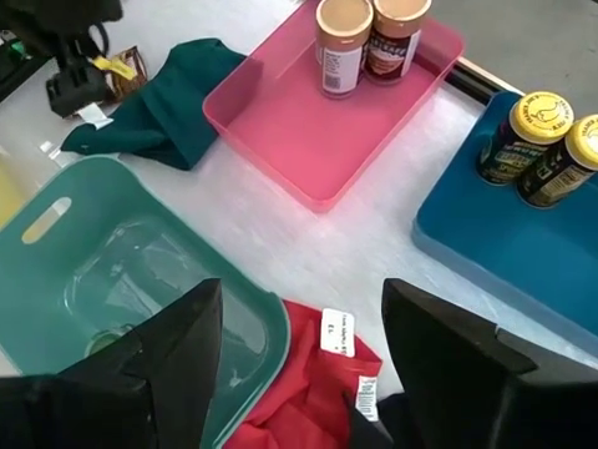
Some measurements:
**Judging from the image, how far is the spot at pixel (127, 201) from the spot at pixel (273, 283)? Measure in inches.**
7 in or so.

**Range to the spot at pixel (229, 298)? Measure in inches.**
About 18 in.

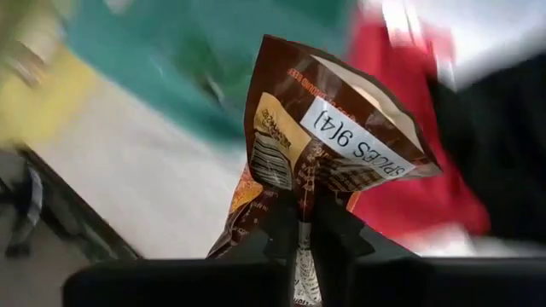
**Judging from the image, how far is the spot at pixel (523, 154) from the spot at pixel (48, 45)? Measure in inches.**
24 in or so.

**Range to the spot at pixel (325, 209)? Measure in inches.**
About 3 in.

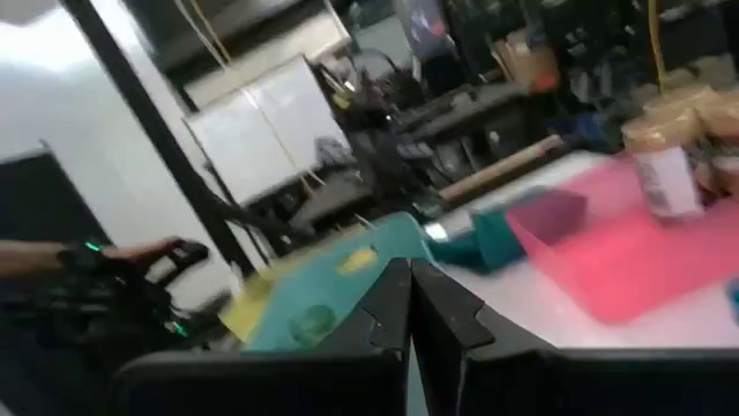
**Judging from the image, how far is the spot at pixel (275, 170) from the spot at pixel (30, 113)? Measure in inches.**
69 in or so.

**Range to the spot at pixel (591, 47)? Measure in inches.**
About 90 in.

